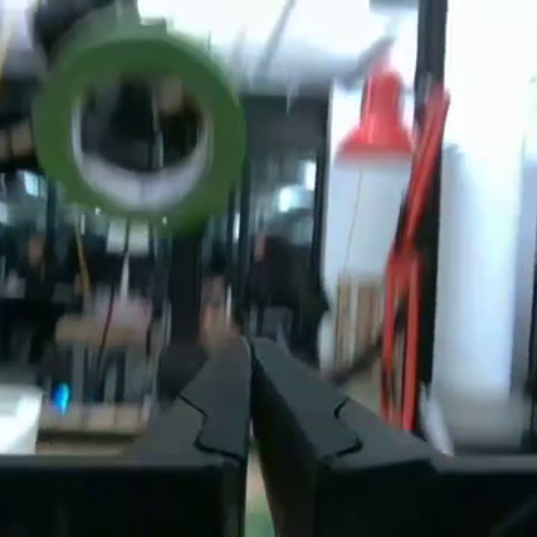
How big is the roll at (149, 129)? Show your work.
True span ≈ 11.7 cm
Edge pixels: (46, 78), (241, 175)
Span in pixels = √((241 − 46)² + (175 − 78)²) = 218 px
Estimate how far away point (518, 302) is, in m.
4.446
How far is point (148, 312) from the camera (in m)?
2.357
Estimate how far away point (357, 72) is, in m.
4.532
